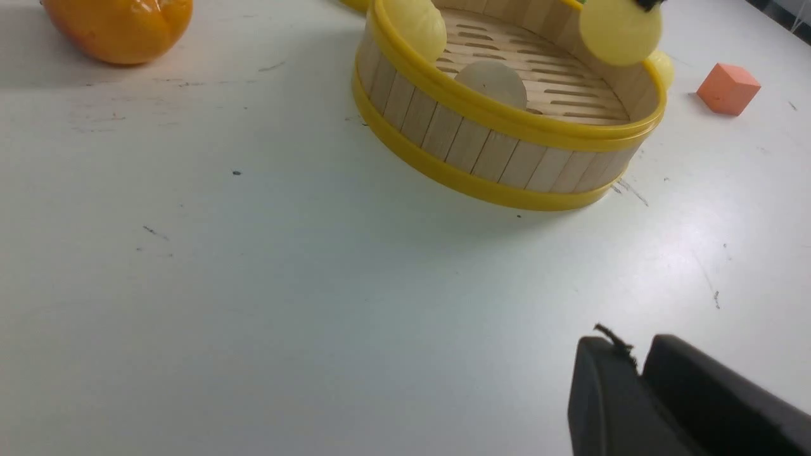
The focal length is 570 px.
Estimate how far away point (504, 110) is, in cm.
33.4
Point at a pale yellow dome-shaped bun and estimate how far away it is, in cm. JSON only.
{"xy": [621, 30], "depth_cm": 38.0}
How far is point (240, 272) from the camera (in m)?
0.284
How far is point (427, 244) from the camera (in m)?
0.335
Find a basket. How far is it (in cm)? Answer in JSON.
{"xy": [539, 159], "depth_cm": 35.3}
